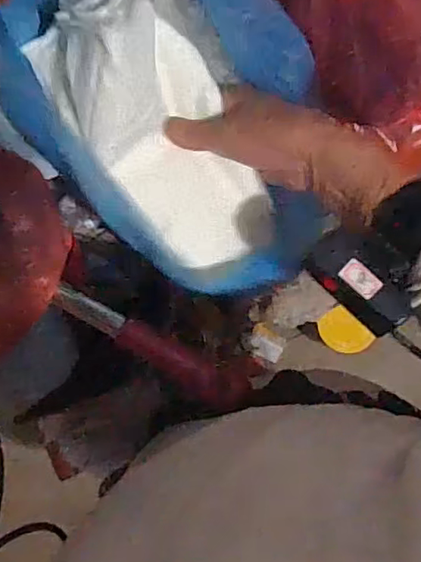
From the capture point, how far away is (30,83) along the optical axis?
388 mm

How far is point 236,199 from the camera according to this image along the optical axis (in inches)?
17.52

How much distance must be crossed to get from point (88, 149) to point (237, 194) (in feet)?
0.400

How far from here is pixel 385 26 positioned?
37.0cm

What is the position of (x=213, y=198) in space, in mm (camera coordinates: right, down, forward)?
(2, -64, 435)

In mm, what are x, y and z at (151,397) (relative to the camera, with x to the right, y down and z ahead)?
(-45, 87, 425)

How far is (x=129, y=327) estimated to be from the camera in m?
0.434

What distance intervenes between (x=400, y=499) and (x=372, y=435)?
0.066 meters

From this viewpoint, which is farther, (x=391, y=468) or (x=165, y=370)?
(x=165, y=370)

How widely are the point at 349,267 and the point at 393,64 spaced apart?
0.147 meters

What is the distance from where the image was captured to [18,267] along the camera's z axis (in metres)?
0.399

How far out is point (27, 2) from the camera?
0.364 meters

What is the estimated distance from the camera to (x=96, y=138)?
372mm

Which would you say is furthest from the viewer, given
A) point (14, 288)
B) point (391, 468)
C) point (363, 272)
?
point (14, 288)

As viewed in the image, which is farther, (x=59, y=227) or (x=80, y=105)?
(x=59, y=227)

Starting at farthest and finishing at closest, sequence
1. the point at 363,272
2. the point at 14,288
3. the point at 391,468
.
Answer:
the point at 14,288 > the point at 363,272 > the point at 391,468

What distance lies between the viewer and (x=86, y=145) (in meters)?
0.383

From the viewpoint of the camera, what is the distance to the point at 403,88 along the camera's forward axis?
0.396 metres

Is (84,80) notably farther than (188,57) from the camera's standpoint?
No

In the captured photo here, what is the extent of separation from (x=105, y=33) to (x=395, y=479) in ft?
0.925

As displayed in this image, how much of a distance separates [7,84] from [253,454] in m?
0.285

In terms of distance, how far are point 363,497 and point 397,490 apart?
16 mm

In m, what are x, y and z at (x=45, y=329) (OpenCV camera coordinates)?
(-0.122, 0.036, 0.417)
